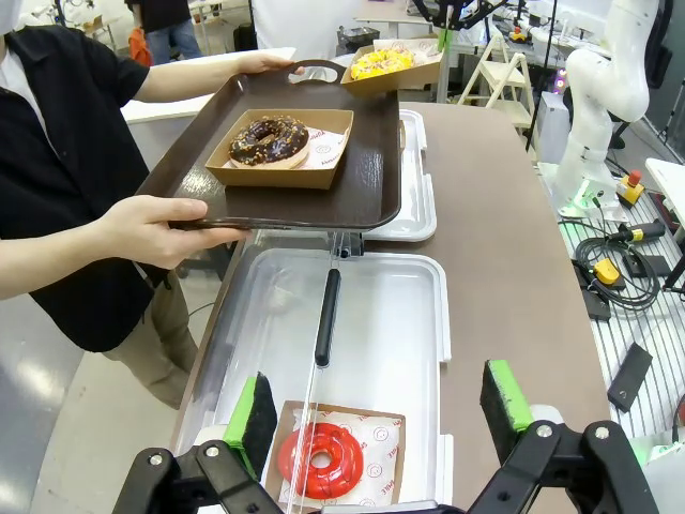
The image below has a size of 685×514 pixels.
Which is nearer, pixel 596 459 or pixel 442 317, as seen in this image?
pixel 596 459

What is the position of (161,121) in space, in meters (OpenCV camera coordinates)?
(-0.599, -0.467, 1.138)

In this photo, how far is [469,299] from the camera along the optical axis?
1.856 ft

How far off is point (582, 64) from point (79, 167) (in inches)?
41.14

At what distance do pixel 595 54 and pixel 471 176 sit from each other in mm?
473

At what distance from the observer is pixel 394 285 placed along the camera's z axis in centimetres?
58.2

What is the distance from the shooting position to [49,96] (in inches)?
15.90

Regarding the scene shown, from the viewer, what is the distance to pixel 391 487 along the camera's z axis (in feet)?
1.28

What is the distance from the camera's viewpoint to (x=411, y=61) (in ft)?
1.62

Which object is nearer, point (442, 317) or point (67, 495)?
point (442, 317)

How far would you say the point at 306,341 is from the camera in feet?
1.72

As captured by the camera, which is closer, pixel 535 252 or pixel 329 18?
pixel 535 252

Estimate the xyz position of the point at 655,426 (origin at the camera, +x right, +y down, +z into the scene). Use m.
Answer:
(0.592, 0.310, 0.509)

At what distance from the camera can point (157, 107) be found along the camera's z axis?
114.4 cm

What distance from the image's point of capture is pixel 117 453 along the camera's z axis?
3.920 ft

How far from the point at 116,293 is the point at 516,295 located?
66.2 centimetres

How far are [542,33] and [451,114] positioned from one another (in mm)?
1593

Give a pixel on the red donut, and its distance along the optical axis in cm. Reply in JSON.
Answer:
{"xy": [321, 460], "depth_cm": 39.9}
